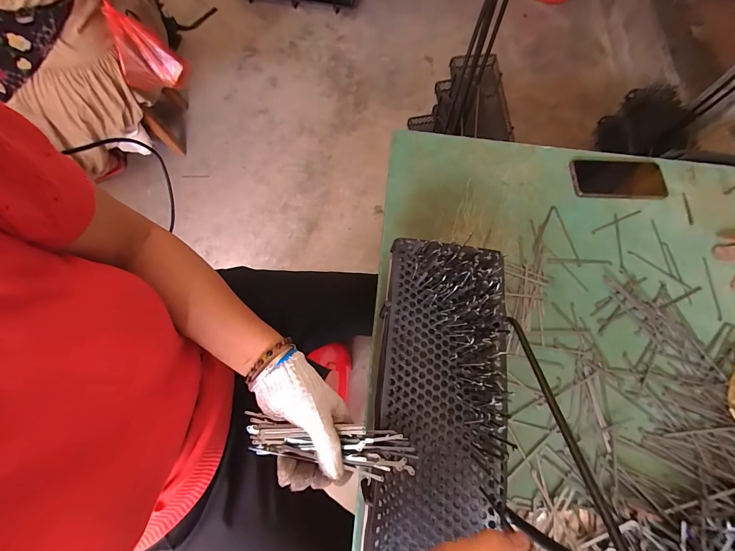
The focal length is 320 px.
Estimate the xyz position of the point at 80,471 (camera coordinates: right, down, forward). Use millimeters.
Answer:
(-194, 132, 213)

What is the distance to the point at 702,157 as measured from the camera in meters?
0.605

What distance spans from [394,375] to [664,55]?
1.834 meters

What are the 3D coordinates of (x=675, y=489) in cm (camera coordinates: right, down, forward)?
(40.1, 27.9, 41.2)

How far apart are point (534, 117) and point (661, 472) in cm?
160.6

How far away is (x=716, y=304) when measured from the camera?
20.07 inches

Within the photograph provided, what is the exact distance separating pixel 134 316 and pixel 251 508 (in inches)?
12.30

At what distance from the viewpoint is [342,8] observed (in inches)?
61.98

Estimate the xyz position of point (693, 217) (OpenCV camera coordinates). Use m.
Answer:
(0.578, -0.103, 0.560)

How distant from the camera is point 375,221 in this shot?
122.8 centimetres

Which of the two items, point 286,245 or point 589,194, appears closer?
point 589,194

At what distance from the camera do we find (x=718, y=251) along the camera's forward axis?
1.771ft

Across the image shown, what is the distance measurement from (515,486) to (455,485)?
13.5 centimetres

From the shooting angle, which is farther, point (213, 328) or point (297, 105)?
point (297, 105)

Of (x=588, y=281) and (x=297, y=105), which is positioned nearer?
(x=588, y=281)

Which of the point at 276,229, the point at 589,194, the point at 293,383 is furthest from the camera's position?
the point at 276,229

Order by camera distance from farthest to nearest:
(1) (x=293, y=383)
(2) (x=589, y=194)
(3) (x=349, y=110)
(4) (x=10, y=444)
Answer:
(3) (x=349, y=110)
(2) (x=589, y=194)
(1) (x=293, y=383)
(4) (x=10, y=444)

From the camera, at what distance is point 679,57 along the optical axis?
1.363 m

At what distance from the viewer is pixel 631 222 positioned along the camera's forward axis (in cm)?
55.8

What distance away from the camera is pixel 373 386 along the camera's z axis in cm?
43.6

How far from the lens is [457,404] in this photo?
1.182ft

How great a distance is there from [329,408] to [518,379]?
28.9 cm

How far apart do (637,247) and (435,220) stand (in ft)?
1.150
